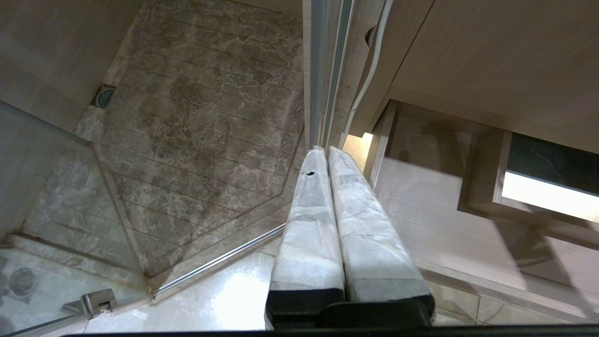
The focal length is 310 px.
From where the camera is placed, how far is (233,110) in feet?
3.553

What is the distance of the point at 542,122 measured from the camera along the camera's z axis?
552 millimetres

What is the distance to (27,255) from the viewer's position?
3.090ft

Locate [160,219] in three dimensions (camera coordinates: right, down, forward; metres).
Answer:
(-0.451, 0.156, 0.986)

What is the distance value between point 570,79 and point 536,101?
7.2 cm

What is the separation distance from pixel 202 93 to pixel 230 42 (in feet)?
0.770

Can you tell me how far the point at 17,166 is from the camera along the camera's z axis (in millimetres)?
719

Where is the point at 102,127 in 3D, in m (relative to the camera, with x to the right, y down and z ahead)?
(-0.690, -0.158, 1.058)

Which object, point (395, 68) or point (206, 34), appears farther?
point (206, 34)

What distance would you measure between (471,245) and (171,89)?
108.0cm

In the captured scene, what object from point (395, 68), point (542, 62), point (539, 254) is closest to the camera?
point (542, 62)

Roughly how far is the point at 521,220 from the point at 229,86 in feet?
3.219

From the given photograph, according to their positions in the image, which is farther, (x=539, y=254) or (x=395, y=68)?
(x=539, y=254)

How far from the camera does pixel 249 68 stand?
1124 millimetres

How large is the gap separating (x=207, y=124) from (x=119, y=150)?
0.311 m

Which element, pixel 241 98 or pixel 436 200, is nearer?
pixel 436 200

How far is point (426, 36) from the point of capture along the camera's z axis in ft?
1.402

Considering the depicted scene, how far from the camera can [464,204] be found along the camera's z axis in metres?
0.770

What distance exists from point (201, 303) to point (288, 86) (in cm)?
79.4

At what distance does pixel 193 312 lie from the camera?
94.1 centimetres

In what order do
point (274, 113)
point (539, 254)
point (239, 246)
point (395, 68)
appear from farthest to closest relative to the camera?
point (274, 113) > point (239, 246) > point (539, 254) > point (395, 68)

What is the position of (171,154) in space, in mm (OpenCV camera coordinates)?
(-438, -60, 1039)

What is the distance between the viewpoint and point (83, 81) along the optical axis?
41.03 inches
